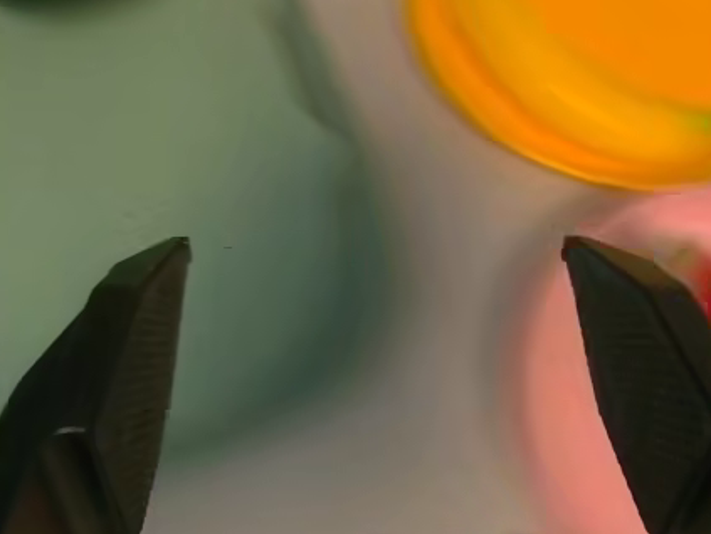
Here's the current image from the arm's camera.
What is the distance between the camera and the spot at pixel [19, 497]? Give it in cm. 7.1 cm
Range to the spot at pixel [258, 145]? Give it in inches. 11.7 in
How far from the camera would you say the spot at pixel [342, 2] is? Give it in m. 0.328 m
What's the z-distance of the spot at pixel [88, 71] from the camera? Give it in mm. 298 mm
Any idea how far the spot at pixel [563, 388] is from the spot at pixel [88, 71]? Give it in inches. 9.9 in
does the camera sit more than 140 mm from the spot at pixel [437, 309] yes
